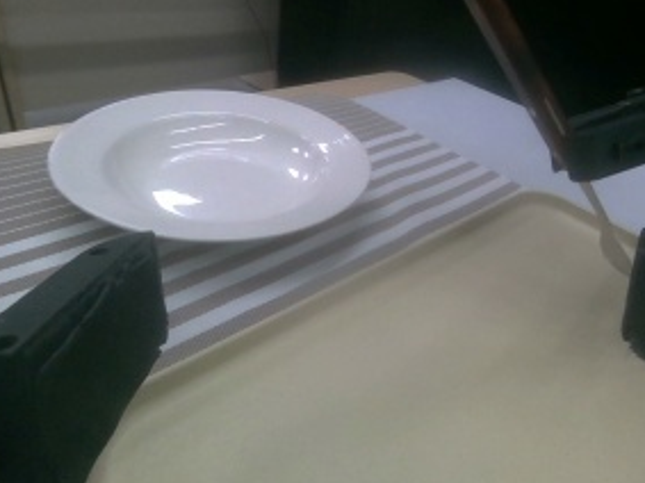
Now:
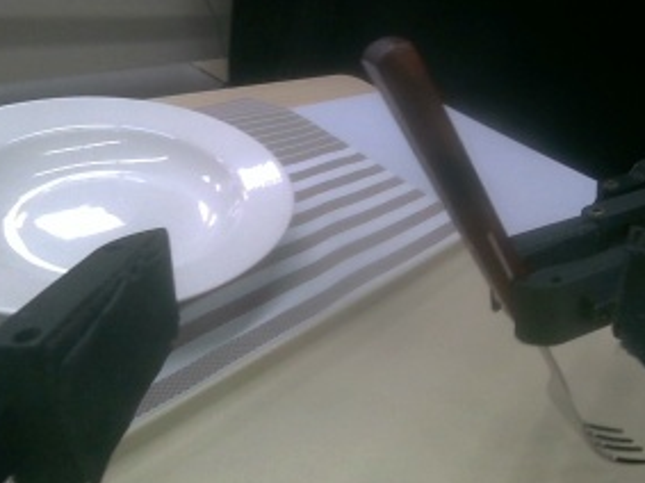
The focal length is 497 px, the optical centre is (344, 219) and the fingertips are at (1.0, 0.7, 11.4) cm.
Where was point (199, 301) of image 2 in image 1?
[299, 242]
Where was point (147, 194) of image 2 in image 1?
[248, 165]
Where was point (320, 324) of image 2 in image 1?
[401, 257]
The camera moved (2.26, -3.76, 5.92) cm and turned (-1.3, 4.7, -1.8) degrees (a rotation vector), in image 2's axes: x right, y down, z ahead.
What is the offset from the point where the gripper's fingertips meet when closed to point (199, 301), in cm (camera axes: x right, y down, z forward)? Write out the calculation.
Match in image 1: (299, 242)
Lens distortion: small
With the camera's turn undone = (299, 242) rotated by (1.3, -4.7, 1.8) degrees = (257, 229)
Shift in y = 229 - 301 = -72 px
Pixels from centre = 229 - 219 = 10 px
Depth = (focal length * move down - pixels from centre * move ahead) / shift = (497 * (-3.76) - 10 * 5.92) / (-72) = (-1868.72 - 59.2) / (-72) = -1927.92 / (-72) = 26.8 cm
Right of the camera = (x - centre x) * depth / focal length = (199 - 344) * 26.8 / 497 = -7.8 cm
Down from the camera = (y - centre y) * depth / focal length = (301 - 219) * 26.8 / 497 = 4.4 cm
From the fingertips = (right, down, depth) - fingertips = (-7.8, 4.4, 26.8) - (1.0, 0.7, 11.4) = (-8.8, 3.7, 15.4) cm
Would the fingertips close on that exact spot? no
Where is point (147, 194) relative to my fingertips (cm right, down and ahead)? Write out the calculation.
Match in image 1: (248, 165)
Lens distortion: small
With the camera's turn undone = (248, 165) rotated by (1.3, -4.7, 1.8) degrees = (207, 149)
Shift in x = 207 - 147 = 60 px
Pixels from centre = 207 - 344 = -137 px
Depth = (focal length * move right - pixels from centre * move ahead) / shift = (497 * 2.26 - (-137) * 5.92) / 60 = (1123.22 - (-811.04)) / 60 = 1934.26 / 60 = 32.2 cm
Right of the camera = (x - centre x) * depth / focal length = (147 - 344) * 32.2 / 497 = -12.8 cm
Down from the camera = (y - centre y) * depth / focal length = (194 - 219) * 32.2 / 497 = -1.6 cm
From the fingertips = (right, down, depth) - fingertips = (-12.8, -1.6, 32.2) - (1.0, 0.7, 11.4) = (-13.8, -2.3, 20.8) cm
Would the fingertips close on that exact spot? no
